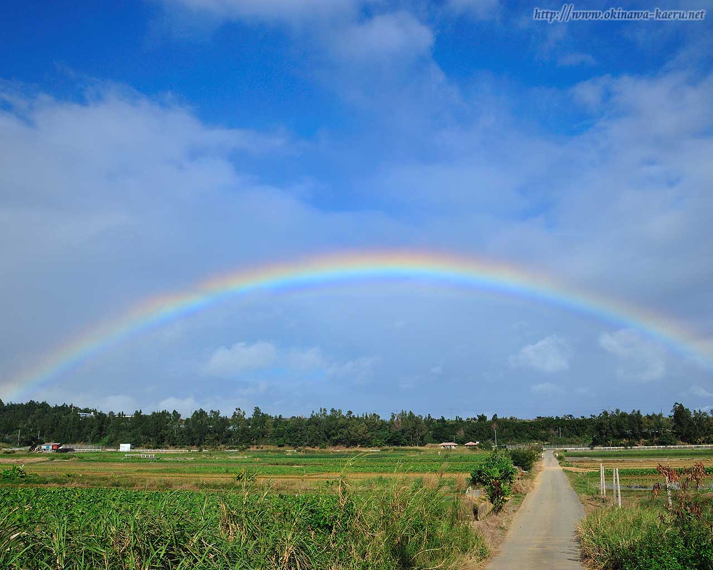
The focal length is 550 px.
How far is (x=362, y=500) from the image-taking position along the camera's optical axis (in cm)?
916

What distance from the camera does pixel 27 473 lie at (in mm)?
53594

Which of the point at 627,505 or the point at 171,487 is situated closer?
the point at 627,505

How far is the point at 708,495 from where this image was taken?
97.0 ft

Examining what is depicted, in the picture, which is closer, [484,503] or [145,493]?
[145,493]

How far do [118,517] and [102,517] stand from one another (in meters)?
0.30

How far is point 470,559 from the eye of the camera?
517 inches

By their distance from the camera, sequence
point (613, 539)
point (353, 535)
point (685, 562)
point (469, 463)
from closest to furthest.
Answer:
point (353, 535) → point (685, 562) → point (613, 539) → point (469, 463)

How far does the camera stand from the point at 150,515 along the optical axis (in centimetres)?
593

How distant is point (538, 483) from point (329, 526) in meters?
42.8

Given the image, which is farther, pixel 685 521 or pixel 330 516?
pixel 685 521

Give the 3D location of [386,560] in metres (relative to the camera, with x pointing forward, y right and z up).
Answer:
(8.80, 0.48, -4.40)

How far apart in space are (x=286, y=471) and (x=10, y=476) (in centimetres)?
2917

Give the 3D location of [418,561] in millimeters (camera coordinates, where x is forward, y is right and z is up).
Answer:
(9750, 1089, -4903)

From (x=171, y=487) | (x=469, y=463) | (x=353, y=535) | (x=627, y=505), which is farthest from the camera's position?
(x=469, y=463)

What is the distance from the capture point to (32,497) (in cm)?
2939

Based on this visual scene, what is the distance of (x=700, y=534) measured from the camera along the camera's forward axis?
10.4 metres

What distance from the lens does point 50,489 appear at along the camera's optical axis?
37.3 metres

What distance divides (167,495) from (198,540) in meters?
0.73

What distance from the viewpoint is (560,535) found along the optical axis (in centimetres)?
1972

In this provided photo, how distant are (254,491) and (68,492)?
101ft

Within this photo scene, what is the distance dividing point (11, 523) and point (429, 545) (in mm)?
7604

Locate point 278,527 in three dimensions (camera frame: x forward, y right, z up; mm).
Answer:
(7602, -1072, -3346)
